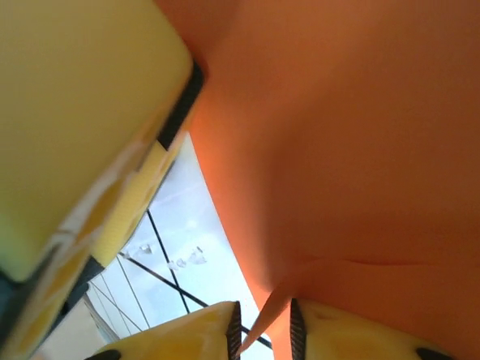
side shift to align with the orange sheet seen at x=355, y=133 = Right 0.015m
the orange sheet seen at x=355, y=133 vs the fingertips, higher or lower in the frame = Higher
